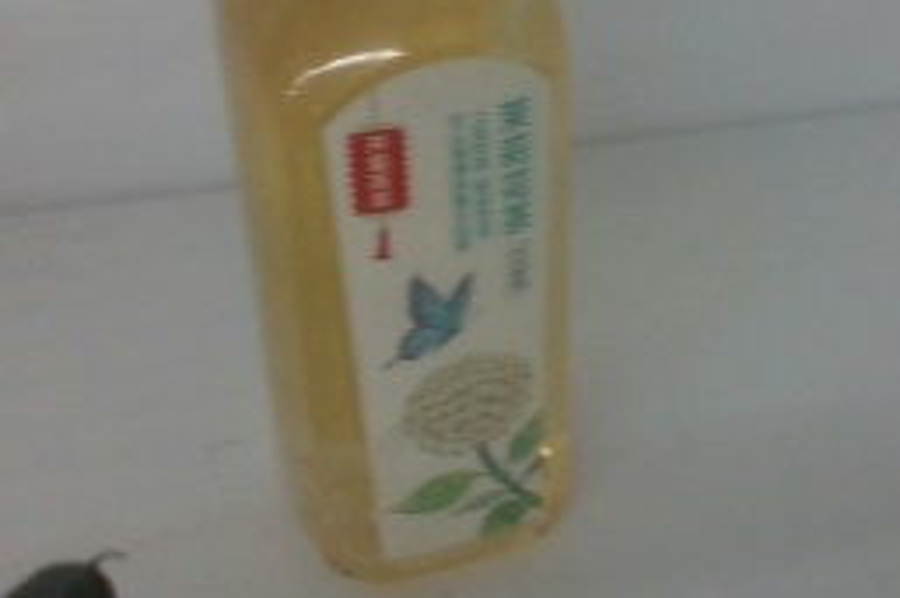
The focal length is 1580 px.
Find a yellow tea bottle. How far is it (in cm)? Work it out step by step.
Position in the image: (393, 33)
Edges: (231, 115), (564, 67)
Size in pixels = √((564 − 231)² + (115 − 67)²) = 336 px
Actual size ≈ 6.2 cm
Distance = focal length × actual size ÷ size in pixels = 1580 × 6.2 ÷ 336 = 29.2 cm
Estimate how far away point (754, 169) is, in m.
0.488
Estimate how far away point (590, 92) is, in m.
0.492
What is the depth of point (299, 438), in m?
0.332
